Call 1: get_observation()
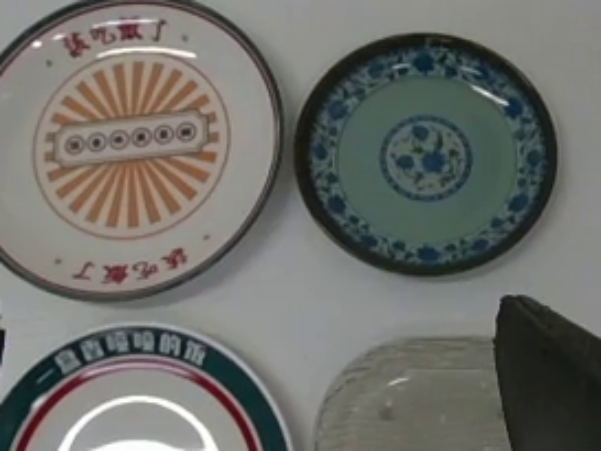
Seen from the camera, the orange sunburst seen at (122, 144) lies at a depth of 0.532 meters.
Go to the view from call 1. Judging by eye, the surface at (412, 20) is 0.542 meters from the camera.
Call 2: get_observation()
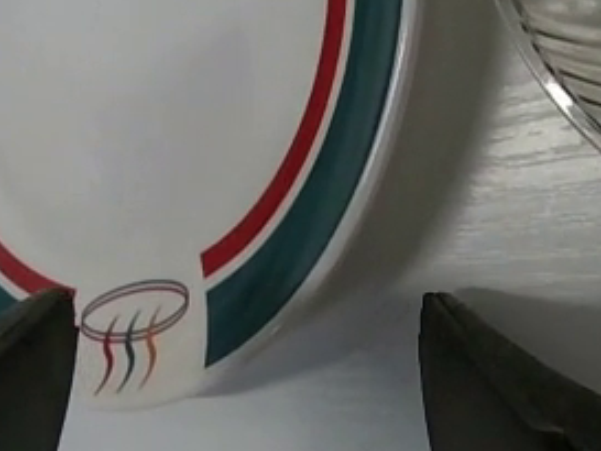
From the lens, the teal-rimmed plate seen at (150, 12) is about 0.187 meters away.
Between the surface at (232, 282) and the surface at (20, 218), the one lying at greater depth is the surface at (20, 218).
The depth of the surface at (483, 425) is 0.102 meters.
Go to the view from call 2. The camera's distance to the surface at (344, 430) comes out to 0.167 meters.
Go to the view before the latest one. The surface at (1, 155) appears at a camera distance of 0.535 meters.
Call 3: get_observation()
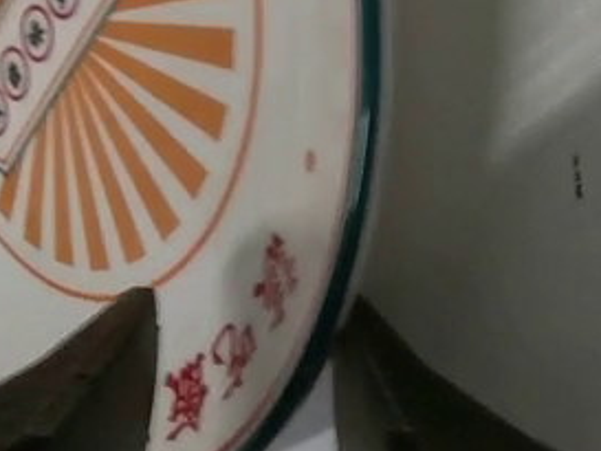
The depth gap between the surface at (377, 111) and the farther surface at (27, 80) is 0.059 meters.
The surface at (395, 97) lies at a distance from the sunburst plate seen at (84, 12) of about 0.070 meters.
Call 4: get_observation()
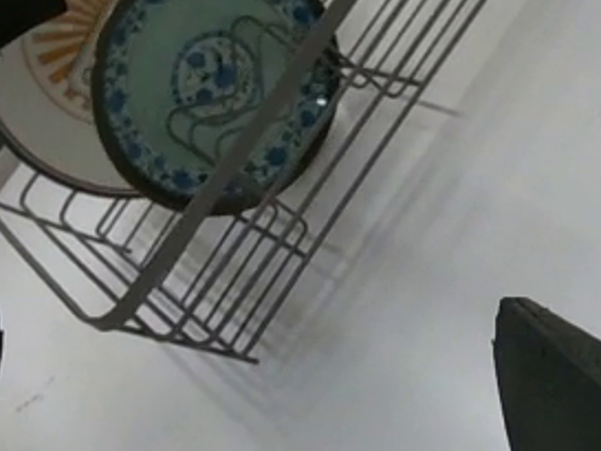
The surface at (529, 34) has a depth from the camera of 0.455 meters.
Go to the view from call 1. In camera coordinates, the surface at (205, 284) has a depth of 0.505 meters.
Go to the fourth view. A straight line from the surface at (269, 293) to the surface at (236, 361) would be 0.042 meters long.
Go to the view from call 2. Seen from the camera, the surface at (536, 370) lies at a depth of 0.106 meters.
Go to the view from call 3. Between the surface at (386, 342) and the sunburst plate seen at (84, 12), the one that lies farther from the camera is the sunburst plate seen at (84, 12).
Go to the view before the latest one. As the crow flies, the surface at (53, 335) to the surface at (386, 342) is 0.105 meters.
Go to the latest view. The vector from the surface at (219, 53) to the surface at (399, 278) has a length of 0.171 meters.
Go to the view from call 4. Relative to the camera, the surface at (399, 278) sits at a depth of 0.430 meters.
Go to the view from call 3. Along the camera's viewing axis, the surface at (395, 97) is 0.135 meters out.
